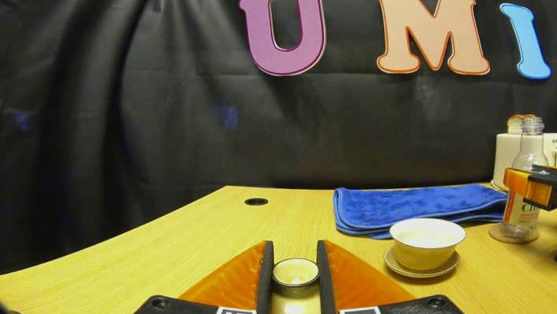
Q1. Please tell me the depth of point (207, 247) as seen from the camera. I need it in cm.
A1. 33.2 centimeters

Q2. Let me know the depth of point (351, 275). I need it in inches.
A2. 4.6 inches

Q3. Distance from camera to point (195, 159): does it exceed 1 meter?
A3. no

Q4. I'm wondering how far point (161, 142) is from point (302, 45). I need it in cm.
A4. 48.2 centimeters

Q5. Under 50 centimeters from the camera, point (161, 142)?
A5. no

